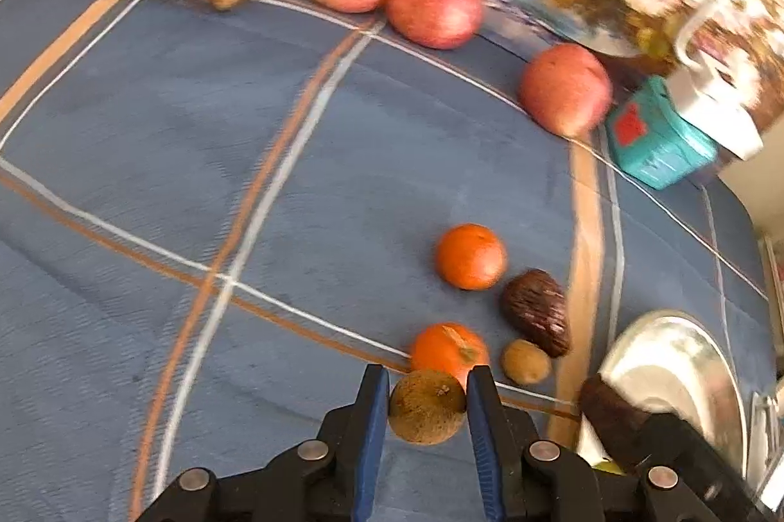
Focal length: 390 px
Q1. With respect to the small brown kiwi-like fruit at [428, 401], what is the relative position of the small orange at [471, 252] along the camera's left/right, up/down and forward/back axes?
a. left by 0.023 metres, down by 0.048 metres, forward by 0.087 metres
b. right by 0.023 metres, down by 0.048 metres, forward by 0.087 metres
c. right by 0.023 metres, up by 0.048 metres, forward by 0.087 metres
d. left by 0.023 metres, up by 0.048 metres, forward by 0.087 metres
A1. c.

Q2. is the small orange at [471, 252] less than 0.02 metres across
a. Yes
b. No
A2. b.

